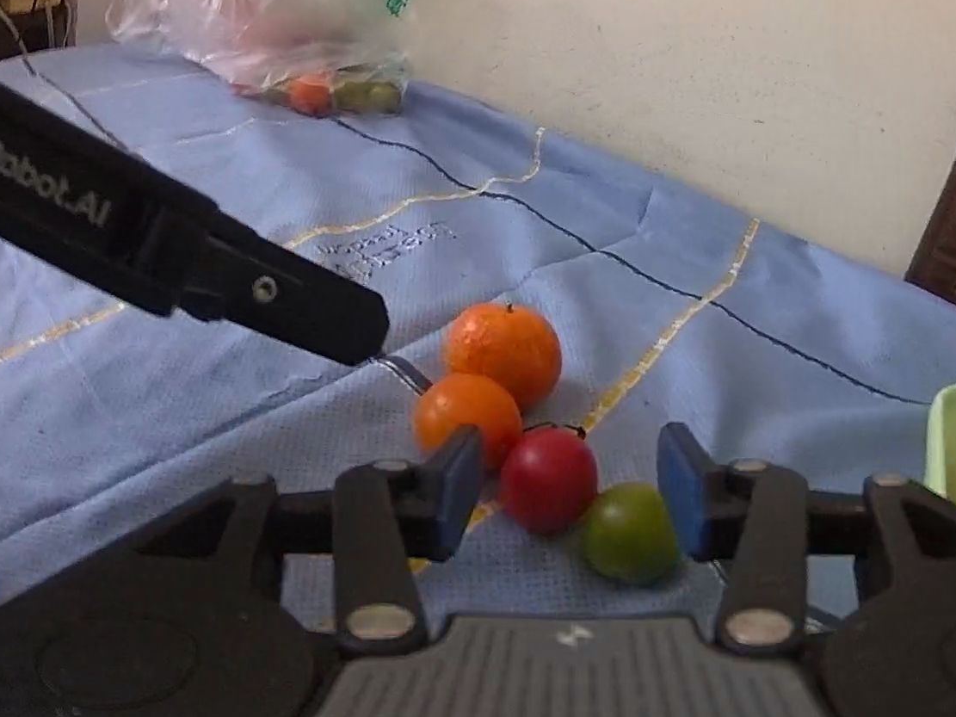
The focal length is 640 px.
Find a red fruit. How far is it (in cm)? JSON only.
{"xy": [550, 479], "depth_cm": 16.6}
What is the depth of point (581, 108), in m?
0.450
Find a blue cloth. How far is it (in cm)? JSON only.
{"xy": [218, 394], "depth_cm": 18.7}
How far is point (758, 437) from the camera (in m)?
0.229
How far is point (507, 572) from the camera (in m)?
0.159
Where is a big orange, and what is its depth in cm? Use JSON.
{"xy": [507, 355], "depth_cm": 20.2}
